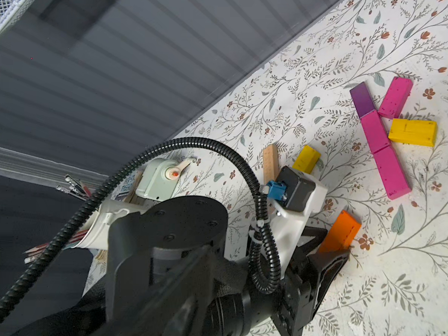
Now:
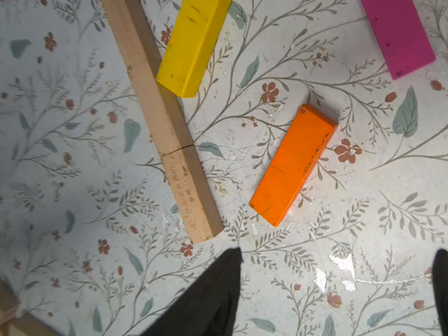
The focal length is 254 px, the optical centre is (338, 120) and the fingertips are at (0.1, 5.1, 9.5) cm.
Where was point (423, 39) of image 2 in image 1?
[402, 177]
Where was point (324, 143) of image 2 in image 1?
[353, 236]
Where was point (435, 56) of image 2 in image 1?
[412, 187]
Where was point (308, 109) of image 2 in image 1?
[346, 213]
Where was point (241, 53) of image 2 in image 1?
[318, 183]
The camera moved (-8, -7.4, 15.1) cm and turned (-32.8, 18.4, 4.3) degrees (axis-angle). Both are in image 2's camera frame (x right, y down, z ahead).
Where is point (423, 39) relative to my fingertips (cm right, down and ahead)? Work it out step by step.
In image 1: (402, 177)
Lens distortion: small
Corrected for the turn = (402, 177) rotated by (32.8, -18.4, -4.3) degrees = (316, 24)
Shift in x = 316 − 423 = -107 px
Pixels from centre = 316 − 338 = -22 px
Depth = (focal length × move right − pixels from centre × move ahead) / shift = (254 × (-8) − (-22) × 15.1) / (-107) = (-2032 − (-332.2)) / (-107) = -1699.8 / (-107) = 15.9 cm
Right of the camera ≈ 5.4 cm
Down from the camera ≈ -4.7 cm
Offset = (right, down, depth) − fingertips = (5.4, -4.7, 15.9) − (0.1, 5.1, 9.5) = (5.3, -9.8, 6.4) cm
Is that point where the fingertips would close? no
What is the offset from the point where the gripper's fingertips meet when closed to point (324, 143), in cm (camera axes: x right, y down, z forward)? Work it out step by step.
In image 1: (353, 236)
Lens distortion: small, but non-square pixels can throw off triangulation
Depth ≈ 18.5 cm
Right of the camera = (x − centre x) × depth / focal length = (324 − 338) × 18.5 / 254 = -1.0 cm
Down from the camera = (y − centre y) × depth / focal length = (143 − 120) × 18.5 / 254 = 1.7 cm
Offset = (right, down, depth) − fingertips = (-1.0, 1.7, 18.5) − (0.1, 5.1, 9.5) = (-1.1, -3.4, 9.0) cm
Is that point where the fingertips would close? no
